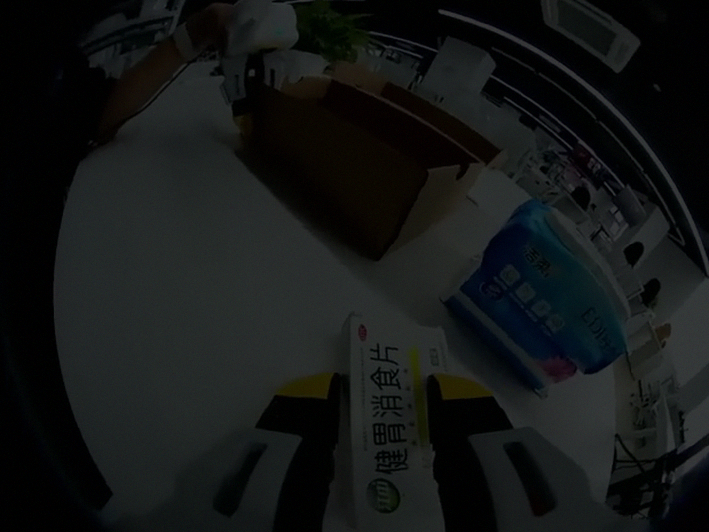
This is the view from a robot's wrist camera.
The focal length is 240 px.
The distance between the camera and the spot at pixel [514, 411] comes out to 15 centimetres.
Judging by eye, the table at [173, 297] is 13 centimetres from the camera.
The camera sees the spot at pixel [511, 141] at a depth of 80 centimetres.
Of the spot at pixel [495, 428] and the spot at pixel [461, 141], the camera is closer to the spot at pixel [495, 428].
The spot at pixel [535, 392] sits 16 centimetres from the camera.
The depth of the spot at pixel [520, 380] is 17 centimetres.
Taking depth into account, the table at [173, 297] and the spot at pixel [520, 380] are 29 centimetres apart.
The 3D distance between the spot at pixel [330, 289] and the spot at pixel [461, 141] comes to 38 centimetres.
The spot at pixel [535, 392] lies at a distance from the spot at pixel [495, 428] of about 18 centimetres.
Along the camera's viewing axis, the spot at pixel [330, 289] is 18 centimetres out.
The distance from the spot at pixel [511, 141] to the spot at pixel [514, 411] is 109 centimetres.
